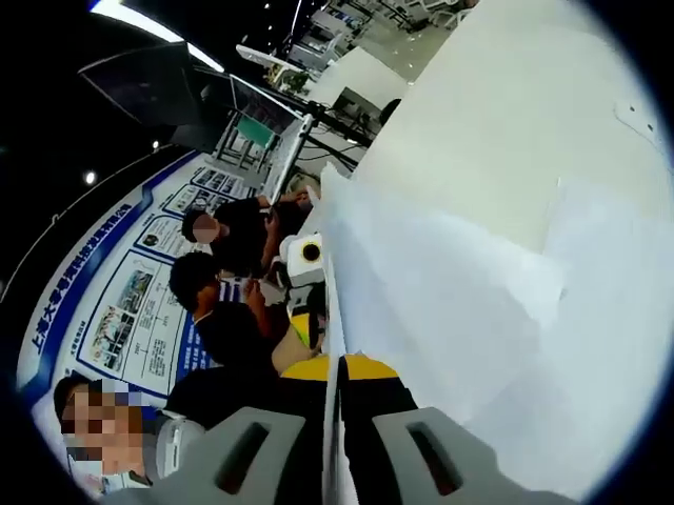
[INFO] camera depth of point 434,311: 224 mm
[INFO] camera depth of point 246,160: 4164 mm
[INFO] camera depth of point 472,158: 226 mm
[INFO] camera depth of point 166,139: 2647 mm
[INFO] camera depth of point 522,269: 150 mm
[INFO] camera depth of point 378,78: 1340 mm
